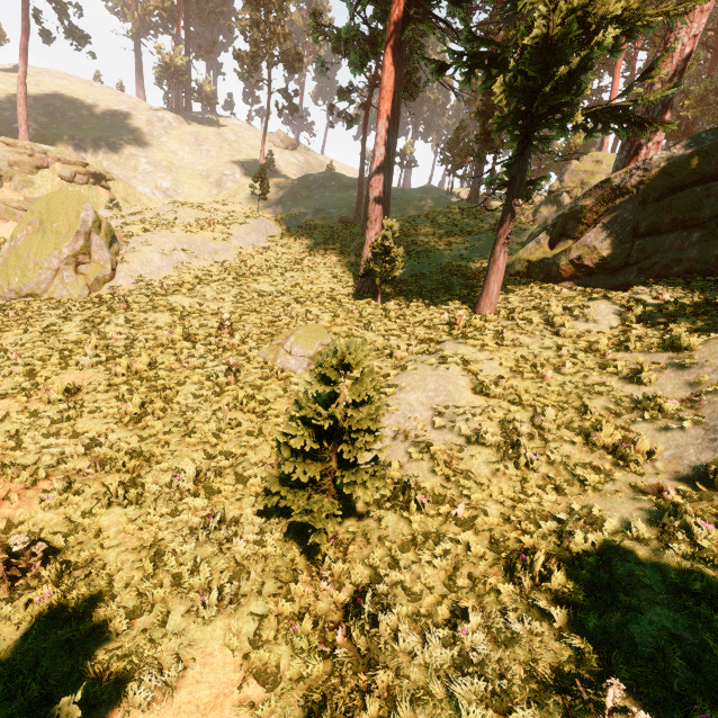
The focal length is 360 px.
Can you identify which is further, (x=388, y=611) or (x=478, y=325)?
(x=478, y=325)

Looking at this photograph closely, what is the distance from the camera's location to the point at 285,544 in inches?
235

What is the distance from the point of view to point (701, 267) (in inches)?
529

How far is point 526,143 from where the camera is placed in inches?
472

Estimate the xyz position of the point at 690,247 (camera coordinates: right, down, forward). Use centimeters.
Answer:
(1235, -417, 1340)

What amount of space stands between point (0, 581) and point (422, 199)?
43.6 meters

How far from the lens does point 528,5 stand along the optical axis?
371 inches

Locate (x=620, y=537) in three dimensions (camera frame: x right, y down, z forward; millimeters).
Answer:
(3815, 2596, 5244)

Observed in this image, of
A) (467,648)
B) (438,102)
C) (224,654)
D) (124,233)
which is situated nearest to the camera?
(467,648)

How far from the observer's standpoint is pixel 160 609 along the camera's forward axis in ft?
16.0

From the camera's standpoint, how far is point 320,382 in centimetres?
507

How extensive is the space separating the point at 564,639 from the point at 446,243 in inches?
967

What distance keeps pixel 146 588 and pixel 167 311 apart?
1147 cm

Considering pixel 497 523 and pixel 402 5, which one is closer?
pixel 497 523

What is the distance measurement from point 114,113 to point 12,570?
7478cm

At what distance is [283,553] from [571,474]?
5360mm

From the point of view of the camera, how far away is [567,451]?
717cm

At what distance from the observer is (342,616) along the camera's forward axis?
5.24m

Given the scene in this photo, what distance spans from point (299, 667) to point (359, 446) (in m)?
2.88

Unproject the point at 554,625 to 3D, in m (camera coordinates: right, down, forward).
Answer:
(2.34, 3.19, 4.31)

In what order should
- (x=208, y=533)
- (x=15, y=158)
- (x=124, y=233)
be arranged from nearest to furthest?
(x=208, y=533)
(x=124, y=233)
(x=15, y=158)

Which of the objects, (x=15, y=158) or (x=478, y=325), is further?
(x=15, y=158)

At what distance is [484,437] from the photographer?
757 centimetres
